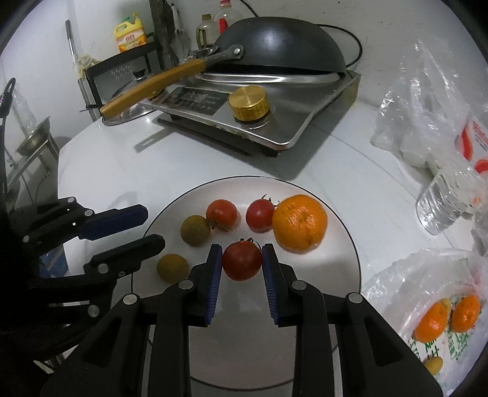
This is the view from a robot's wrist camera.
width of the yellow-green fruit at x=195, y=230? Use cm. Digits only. 2.6
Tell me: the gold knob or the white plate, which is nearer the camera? white plate
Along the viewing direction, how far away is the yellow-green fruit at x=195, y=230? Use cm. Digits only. 15.1
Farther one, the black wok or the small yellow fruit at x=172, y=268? black wok
